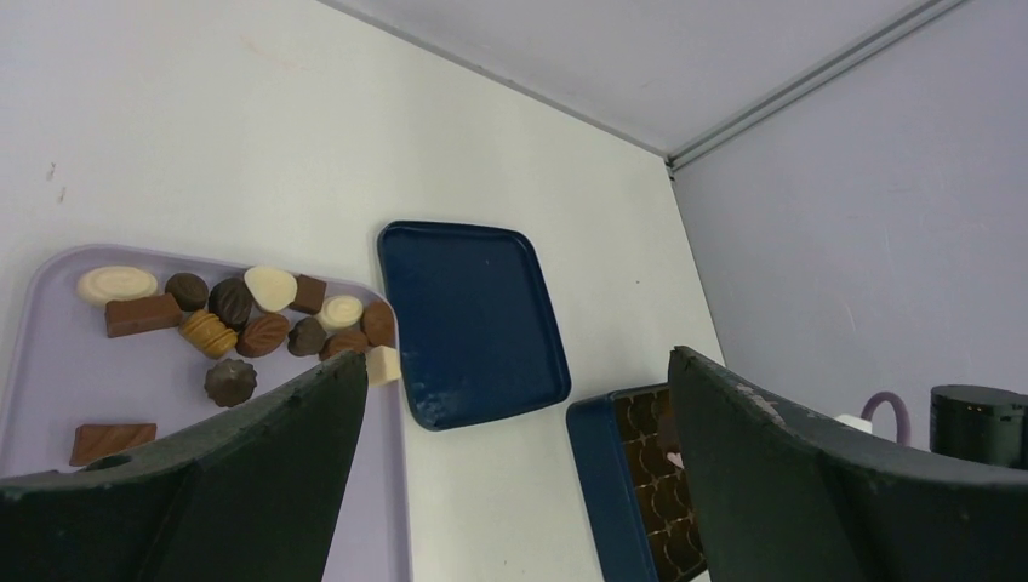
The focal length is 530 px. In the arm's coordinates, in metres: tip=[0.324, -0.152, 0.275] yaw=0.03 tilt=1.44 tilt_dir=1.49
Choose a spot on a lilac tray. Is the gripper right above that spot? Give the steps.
Lilac tray: pixel (87, 378)
Spot straight below the gripper: (248, 484)
Gap right in the image ≈ -0.097 m
Gap up in the image ≈ 0.045 m
Image right, in the arm's axes = (cos(yaw), sin(yaw)) = (cos(0.03), sin(0.03)) = (1.000, 0.030)
Image up, in the arm's axes = (-sin(yaw), cos(yaw)) = (-0.030, 1.000)
Move = gap right · image right + gap up · image up = -0.097 · (1.000, 0.030) + 0.045 · (-0.030, 1.000) = (-0.098, 0.042) m
New position = tip + move = (0.324, -0.152) + (-0.098, 0.042) = (0.226, -0.110) m
Length of the move = √((-0.098)² + 0.042²) = 0.107 m
Lined up (within 0.02 m)? 0.107 ≥ 0.02, so no
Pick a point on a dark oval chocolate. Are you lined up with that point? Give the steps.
Dark oval chocolate: pixel (229, 303)
Spot straight below the gripper: (248, 484)
Gap right in the image ≈ -0.042 m
Gap up in the image ≈ 0.105 m
Image right, in the arm's axes = (cos(yaw), sin(yaw)) = (cos(0.03), sin(0.03)) = (1.000, 0.030)
Image up, in the arm's axes = (-sin(yaw), cos(yaw)) = (-0.030, 1.000)
Move = gap right · image right + gap up · image up = -0.042 · (1.000, 0.030) + 0.105 · (-0.030, 1.000) = (-0.045, 0.104) m
New position = tip + move = (0.324, -0.152) + (-0.045, 0.104) = (0.279, -0.048) m
Length of the move = √((-0.045)² + 0.104²) = 0.113 m
Lined up (within 0.02 m)? 0.113 ≥ 0.02, so no
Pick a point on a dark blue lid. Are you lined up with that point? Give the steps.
Dark blue lid: pixel (483, 363)
Spot straight below the gripper: (248, 484)
Gap right in the image ≈ 0.174 m
Gap up in the image ≈ 0.125 m
Image right, in the arm's axes = (cos(yaw), sin(yaw)) = (cos(0.03), sin(0.03)) = (1.000, 0.030)
Image up, in the arm's axes = (-sin(yaw), cos(yaw)) = (-0.030, 1.000)
Move = gap right · image right + gap up · image up = 0.174 · (1.000, 0.030) + 0.125 · (-0.030, 1.000) = (0.170, 0.130) m
New position = tip + move = (0.324, -0.152) + (0.170, 0.130) = (0.494, -0.022) m
Length of the move = √(0.170² + 0.130²) = 0.214 m
Lined up (within 0.02 m)? 0.214 ≥ 0.02, so no
